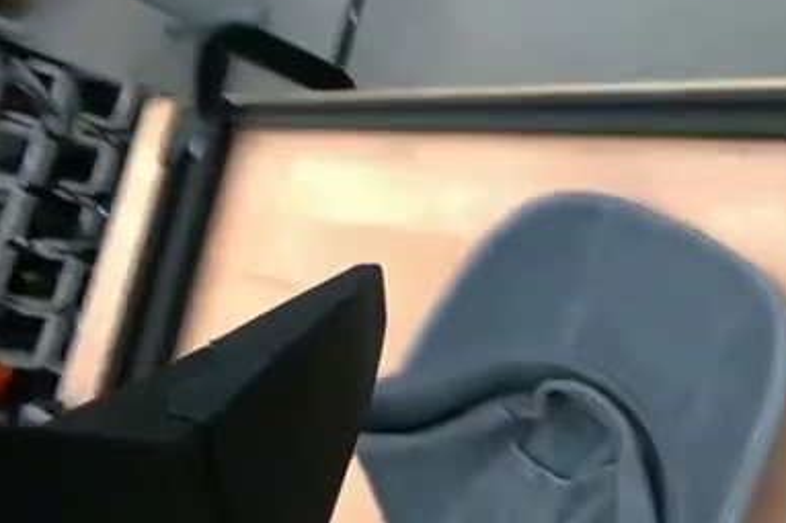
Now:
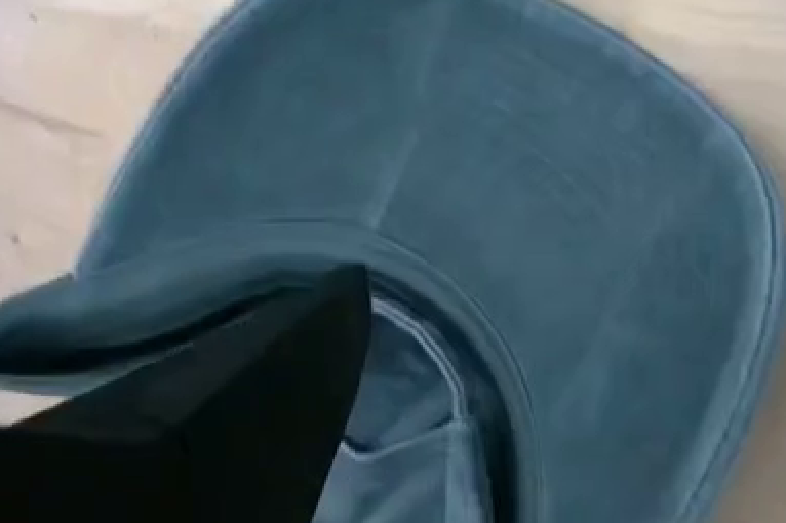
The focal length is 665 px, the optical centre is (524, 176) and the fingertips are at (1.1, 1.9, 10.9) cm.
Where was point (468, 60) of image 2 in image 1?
[620, 253]
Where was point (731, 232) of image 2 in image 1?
[764, 332]
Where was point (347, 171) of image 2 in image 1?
[550, 315]
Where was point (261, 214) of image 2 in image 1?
[504, 343]
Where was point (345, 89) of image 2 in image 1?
[552, 269]
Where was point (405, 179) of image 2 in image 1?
[586, 319]
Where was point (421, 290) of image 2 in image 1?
[599, 381]
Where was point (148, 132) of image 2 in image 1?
[441, 301]
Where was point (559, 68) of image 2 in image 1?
[670, 254]
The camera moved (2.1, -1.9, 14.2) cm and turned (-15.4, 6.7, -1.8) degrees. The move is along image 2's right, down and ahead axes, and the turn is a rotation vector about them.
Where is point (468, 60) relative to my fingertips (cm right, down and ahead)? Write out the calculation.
Same point in image 1: (620, 253)
Lens distortion: small
With the camera's turn undone = (620, 253) rotated by (15.4, -6.7, 1.8) degrees = (542, 75)
Disparity in x = 542 - 468 = 74 px
Pixels from centre = 542 - 524 = 18 px
Depth = (focal length * move right - pixels from centre * move ahead) / disparity = (665 * 2.1 - 18 * 14.2) / 74 = (1396.5 - 255.6) / 74 = 1140.9 / 74 = 15.4 cm
Right of the camera = (x - centre x) * depth / focal length = (468 - 524) * 15.4 / 665 = -1.3 cm
Down from the camera = (y - centre y) * depth / focal length = (60 - 176) * 15.4 / 665 = -2.7 cm
From the fingertips = (right, down, depth) - fingertips = (-1.3, -2.7, 15.4) - (1.1, 1.9, 10.9) = (-2.4, -4.6, 4.5) cm
Between the fingers? no
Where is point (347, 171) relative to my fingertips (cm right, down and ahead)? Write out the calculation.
Same point in image 1: (550, 315)
Lens distortion: small
With the camera's turn undone = (550, 315) rotated by (15.4, -6.7, 1.8) degrees = (470, 134)
Disparity in x = 470 - 347 = 123 px
Pixels from centre = 470 - 524 = -54 px
Depth = (focal length * move right - pixels from centre * move ahead) / disparity = (665 * 2.1 - (-54) * 14.2) / 123 = (1396.5 - (-766.8)) / 123 = 2163.3 / 123 = 17.6 cm
Right of the camera = (x - centre x) * depth / focal length = (347 - 524) * 17.6 / 665 = -4.7 cm
Down from the camera = (y - centre y) * depth / focal length = (171 - 176) * 17.6 / 665 = -0.1 cm
From the fingertips = (right, down, depth) - fingertips = (-4.7, -0.1, 17.6) - (1.1, 1.9, 10.9) = (-5.8, -2.0, 6.7) cm
Between the fingers? no
